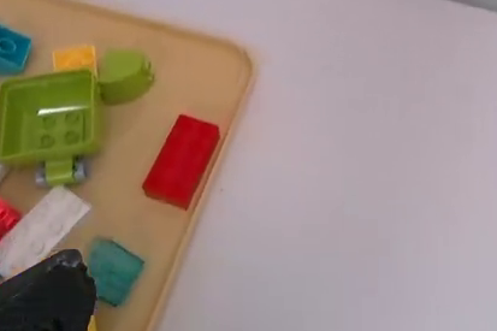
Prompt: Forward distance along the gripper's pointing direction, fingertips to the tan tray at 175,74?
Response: 30.1 cm

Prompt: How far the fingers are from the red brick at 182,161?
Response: 25.9 cm

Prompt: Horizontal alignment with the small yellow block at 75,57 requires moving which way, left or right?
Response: left

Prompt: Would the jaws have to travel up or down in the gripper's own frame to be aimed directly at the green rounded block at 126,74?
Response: down

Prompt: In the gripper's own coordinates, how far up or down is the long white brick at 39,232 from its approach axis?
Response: 14.0 cm down

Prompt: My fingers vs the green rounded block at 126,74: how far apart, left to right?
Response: 14.1 cm left

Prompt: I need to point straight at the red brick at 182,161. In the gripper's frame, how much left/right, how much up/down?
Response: 9.3 cm left; 11.1 cm down

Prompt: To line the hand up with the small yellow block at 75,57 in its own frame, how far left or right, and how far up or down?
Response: 19.0 cm left; 5.6 cm down

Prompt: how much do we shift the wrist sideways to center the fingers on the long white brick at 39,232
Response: 18.2 cm left

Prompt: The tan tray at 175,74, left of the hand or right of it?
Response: left

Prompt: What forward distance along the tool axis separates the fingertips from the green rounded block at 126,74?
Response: 26.3 cm

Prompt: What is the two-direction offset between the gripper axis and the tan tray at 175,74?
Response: 11.6 cm left; 7.7 cm down

